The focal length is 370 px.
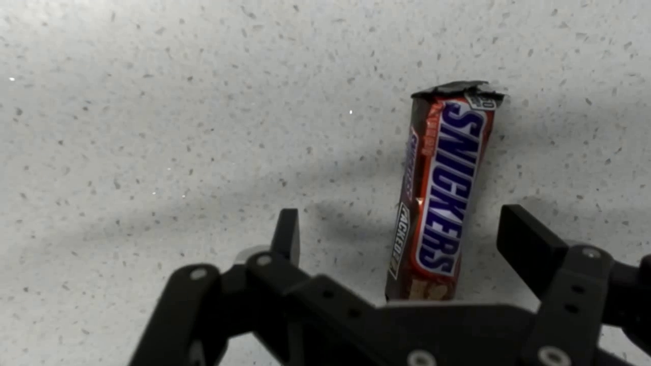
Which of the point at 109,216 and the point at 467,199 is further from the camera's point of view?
the point at 109,216

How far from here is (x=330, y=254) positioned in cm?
19.0

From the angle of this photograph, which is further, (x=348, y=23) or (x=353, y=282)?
(x=353, y=282)

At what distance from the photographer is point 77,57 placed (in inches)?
6.42

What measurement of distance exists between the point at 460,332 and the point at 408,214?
0.088 meters

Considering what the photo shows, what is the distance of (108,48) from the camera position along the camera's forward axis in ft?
0.531

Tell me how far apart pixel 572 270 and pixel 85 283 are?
0.220 metres

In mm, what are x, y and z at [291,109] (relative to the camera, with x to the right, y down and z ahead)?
(-17, -31, 168)

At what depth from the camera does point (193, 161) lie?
6.94 inches

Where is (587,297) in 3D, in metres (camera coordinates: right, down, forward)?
(0.059, 0.027, 0.085)

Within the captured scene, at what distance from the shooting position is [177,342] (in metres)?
0.080

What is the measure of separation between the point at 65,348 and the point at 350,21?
0.232 m

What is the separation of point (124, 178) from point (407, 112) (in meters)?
0.138

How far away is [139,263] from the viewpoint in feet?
0.633

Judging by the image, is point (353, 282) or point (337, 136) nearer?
point (337, 136)

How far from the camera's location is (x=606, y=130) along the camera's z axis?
169 millimetres

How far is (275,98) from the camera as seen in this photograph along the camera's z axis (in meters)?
0.167
